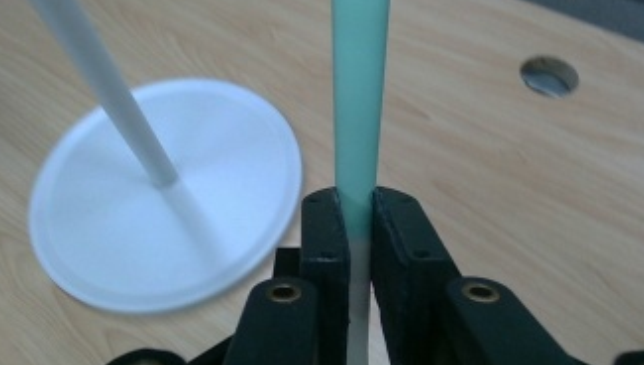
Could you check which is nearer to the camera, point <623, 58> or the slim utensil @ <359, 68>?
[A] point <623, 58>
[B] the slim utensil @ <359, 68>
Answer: [B]
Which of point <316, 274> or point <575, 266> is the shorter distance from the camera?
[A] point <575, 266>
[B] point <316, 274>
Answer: [B]
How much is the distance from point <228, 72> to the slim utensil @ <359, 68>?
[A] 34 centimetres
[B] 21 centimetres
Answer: [A]
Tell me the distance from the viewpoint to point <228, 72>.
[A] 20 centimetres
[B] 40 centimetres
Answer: [B]
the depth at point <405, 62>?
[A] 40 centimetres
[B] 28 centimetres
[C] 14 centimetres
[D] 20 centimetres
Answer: [A]
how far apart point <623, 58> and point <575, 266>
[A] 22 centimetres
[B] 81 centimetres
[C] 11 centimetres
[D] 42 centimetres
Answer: [A]
